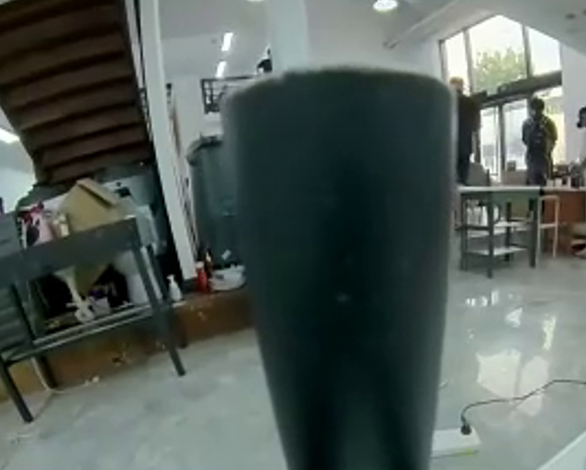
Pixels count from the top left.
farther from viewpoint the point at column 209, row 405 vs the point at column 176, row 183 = point at column 176, row 183
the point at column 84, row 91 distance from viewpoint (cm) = 310
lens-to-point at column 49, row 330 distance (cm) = 180
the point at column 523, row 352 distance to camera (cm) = 129
